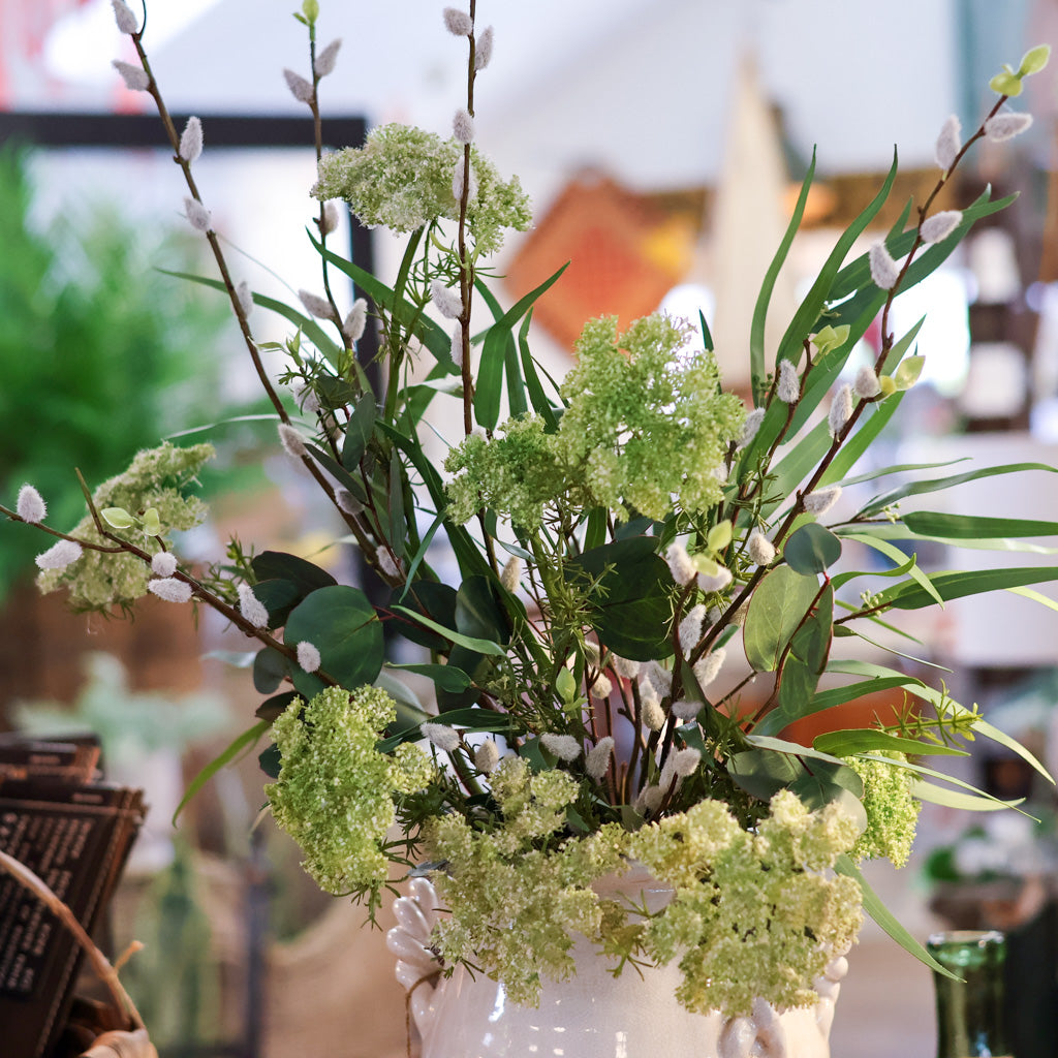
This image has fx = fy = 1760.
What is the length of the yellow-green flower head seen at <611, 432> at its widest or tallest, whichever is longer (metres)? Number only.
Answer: 0.136
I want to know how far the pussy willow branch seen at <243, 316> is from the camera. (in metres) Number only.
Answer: 0.940
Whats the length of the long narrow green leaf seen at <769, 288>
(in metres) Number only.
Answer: 0.141
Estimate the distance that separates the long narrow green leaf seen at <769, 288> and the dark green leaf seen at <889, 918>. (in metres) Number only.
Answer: 0.339
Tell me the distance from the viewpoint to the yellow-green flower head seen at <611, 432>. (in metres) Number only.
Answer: 0.819
